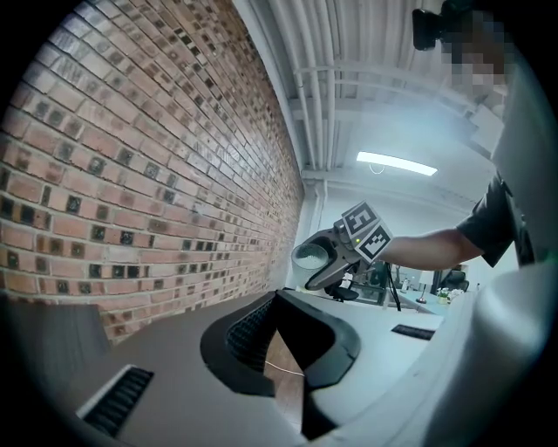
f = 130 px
**Pick the nearer of the cup at (x=311, y=255) and pixel (x=323, y=292).**
The cup at (x=311, y=255).

**Checking: how far is pixel (x=211, y=260) from my camera right now?**
698 millimetres.

**Could you figure out which of pixel (x=237, y=224) and pixel (x=195, y=259) is farther away?**
Pixel (x=237, y=224).

**For pixel (x=304, y=176) and pixel (x=286, y=216), which is farther from the camera?**
Pixel (x=304, y=176).

**What's the camera depth reading for pixel (x=217, y=141)?**
572 millimetres.

